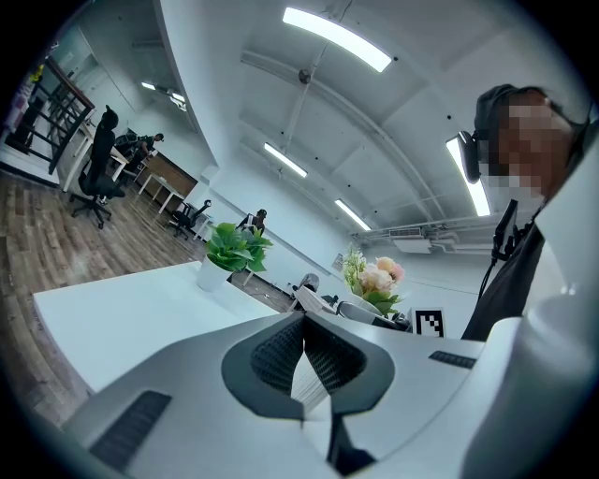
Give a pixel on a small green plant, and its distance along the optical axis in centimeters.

[232, 254], 43 centimeters

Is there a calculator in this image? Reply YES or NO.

NO

